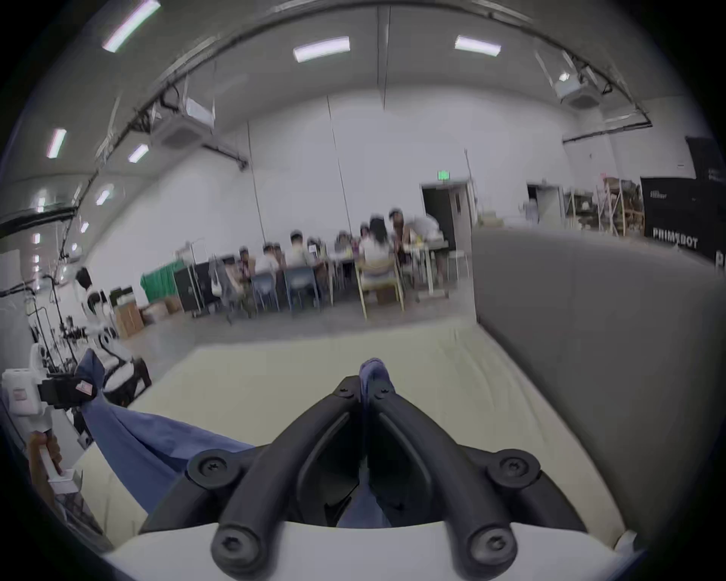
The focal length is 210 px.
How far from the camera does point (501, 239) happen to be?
72.9 centimetres

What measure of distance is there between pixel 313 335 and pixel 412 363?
1853 mm

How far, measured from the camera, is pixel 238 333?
296.8cm

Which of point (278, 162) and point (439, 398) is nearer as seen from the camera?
point (439, 398)

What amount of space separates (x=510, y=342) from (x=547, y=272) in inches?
15.15

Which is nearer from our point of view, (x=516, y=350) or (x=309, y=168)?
(x=516, y=350)

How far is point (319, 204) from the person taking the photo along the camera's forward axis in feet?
17.866

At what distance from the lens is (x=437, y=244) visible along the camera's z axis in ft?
9.364

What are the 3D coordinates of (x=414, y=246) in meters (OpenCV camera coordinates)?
(0.753, -0.658, 3.048)

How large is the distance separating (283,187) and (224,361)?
5521 millimetres

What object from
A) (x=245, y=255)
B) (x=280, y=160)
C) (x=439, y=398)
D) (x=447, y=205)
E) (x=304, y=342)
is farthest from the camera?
(x=447, y=205)

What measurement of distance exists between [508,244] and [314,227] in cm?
550.7

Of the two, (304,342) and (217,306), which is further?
(217,306)

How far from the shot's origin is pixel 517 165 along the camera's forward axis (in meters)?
4.801

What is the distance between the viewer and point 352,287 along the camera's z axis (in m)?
4.641

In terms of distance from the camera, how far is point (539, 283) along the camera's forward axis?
0.523 meters

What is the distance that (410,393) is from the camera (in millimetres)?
717

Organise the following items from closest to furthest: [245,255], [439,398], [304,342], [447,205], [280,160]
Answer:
[439,398] → [304,342] → [245,255] → [280,160] → [447,205]

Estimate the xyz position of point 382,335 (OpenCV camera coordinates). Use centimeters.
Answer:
(11.4, 25.6, 122.8)

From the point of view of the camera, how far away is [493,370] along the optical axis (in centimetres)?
71.2

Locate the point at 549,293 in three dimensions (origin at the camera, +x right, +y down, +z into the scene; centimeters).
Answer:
(54.7, 0.8, 47.4)

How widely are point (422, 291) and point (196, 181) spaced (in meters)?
7.747

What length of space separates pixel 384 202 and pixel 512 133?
4.973 m
